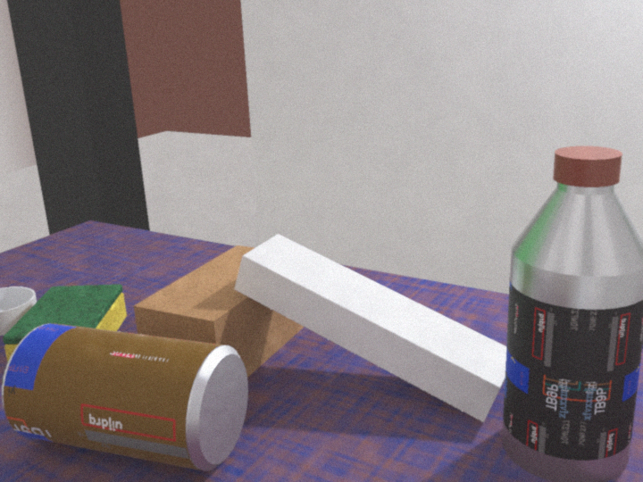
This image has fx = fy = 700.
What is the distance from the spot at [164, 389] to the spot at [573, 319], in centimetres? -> Approx. 20 cm
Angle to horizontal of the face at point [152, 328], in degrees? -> Approx. 90°
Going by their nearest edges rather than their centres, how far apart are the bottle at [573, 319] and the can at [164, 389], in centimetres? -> Approx. 14 cm
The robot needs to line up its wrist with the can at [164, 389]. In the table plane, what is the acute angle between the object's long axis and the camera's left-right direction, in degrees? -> Approx. 19°
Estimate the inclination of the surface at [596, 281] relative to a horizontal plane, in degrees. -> Approx. 90°
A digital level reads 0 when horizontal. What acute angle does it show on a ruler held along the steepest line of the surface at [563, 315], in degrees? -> Approx. 90°
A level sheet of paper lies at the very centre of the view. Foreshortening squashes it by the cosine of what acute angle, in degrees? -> Approx. 71°
